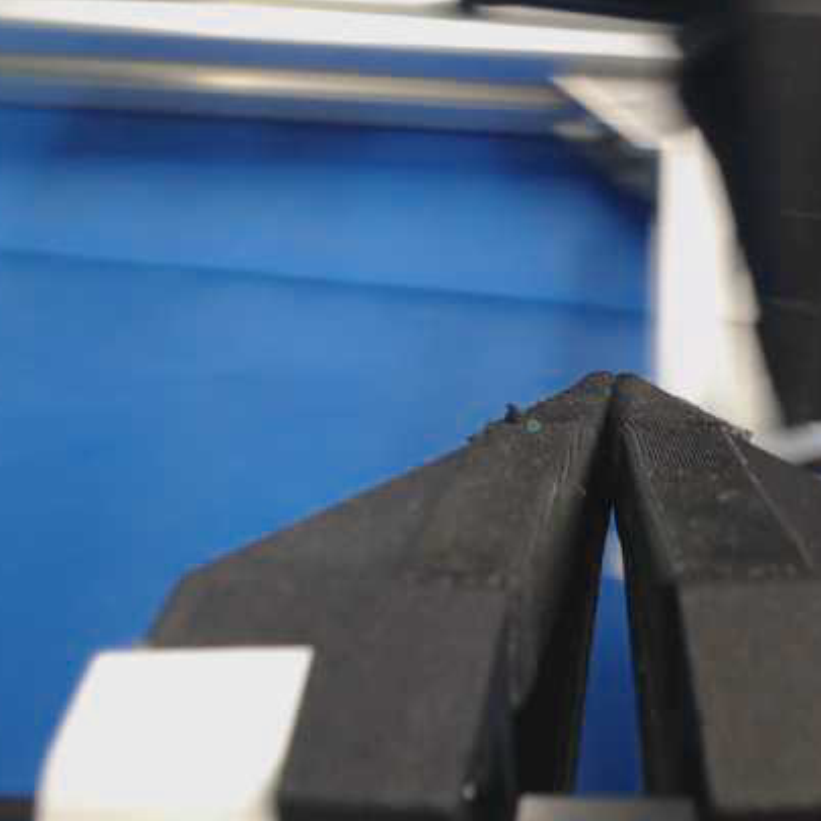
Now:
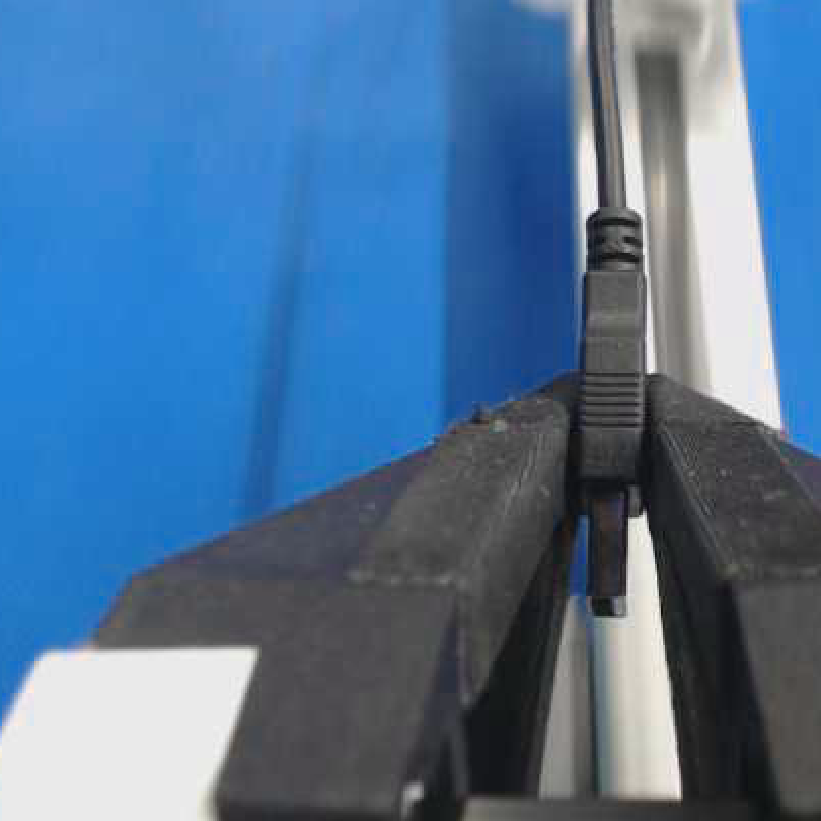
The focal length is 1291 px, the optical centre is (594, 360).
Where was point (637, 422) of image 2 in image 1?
moved
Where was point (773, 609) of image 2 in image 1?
on the gripper
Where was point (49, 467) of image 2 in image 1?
out of view
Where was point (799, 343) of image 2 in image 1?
out of view
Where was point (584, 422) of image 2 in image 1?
moved
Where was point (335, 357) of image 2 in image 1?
out of view
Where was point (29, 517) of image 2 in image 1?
out of view
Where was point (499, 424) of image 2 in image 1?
on the gripper
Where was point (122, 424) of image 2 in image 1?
out of view
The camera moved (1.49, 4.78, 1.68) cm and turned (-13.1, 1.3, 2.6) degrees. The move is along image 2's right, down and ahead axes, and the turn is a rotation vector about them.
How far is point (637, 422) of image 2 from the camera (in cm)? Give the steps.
In image 1: it moved, so can't triangulate
Depth by eye ≈ 13.9 cm
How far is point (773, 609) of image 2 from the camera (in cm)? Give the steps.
In image 1: it moves with the camera, so can't triangulate
Depth by eye ≈ 7.3 cm
